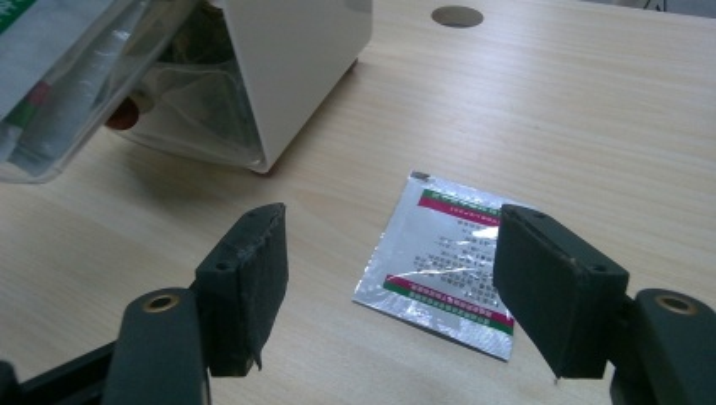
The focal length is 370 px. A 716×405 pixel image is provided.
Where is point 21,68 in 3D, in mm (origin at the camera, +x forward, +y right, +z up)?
(90, -83, 33)

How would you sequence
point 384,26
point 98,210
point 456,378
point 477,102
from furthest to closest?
point 384,26 → point 477,102 → point 98,210 → point 456,378

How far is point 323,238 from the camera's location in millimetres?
190

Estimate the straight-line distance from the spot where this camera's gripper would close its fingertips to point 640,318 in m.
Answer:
0.065

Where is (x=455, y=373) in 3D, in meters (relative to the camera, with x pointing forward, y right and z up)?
(0.148, 0.039, -0.069)

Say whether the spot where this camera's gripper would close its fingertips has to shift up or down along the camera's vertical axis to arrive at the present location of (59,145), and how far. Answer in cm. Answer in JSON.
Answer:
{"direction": "up", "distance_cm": 2.3}

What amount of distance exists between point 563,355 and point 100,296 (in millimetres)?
191

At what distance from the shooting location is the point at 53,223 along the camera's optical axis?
0.200 metres

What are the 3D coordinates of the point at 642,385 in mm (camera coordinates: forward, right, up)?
(61, 47, -30)

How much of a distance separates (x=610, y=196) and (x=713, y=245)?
0.049m

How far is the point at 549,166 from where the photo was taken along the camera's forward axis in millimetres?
220

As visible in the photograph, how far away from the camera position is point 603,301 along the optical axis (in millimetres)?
68

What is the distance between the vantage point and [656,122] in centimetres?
24.3

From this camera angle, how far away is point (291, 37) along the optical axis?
17.7cm

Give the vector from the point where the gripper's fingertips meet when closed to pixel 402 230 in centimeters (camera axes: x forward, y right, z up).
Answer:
(7.8, 1.5, -0.8)

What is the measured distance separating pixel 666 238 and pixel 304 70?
8.16 inches

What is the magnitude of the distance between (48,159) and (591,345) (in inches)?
5.56

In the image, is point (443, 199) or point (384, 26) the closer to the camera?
point (443, 199)

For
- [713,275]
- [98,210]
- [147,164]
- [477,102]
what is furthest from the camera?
[477,102]

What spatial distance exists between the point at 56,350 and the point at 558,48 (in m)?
0.386

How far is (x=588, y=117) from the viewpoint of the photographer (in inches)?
9.77

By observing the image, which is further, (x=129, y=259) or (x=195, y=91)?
(x=129, y=259)

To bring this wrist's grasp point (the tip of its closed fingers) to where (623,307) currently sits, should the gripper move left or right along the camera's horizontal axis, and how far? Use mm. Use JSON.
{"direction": "right", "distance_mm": 41}

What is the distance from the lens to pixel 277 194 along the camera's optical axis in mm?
209

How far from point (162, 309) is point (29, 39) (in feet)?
0.264

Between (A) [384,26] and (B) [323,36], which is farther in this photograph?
(A) [384,26]

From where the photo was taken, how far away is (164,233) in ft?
0.637
